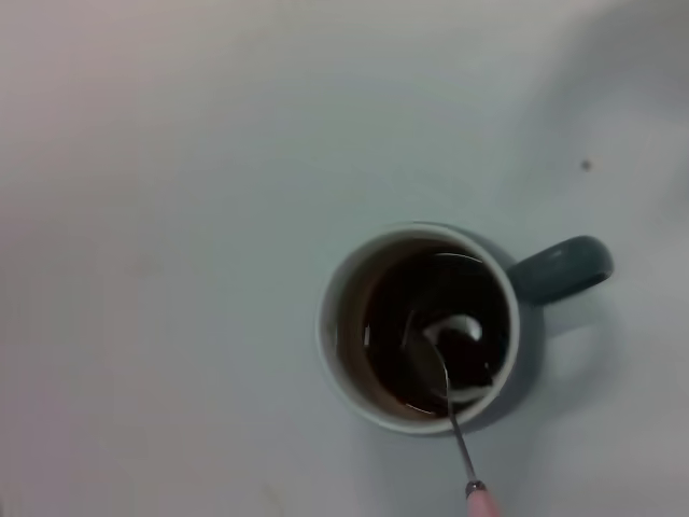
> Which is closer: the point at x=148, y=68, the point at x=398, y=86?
the point at x=398, y=86
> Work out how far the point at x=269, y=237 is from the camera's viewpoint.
36.9 cm
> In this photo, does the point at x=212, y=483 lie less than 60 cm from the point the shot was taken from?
yes
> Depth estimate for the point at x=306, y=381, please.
35.2 cm
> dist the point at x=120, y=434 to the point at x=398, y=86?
25.4 cm
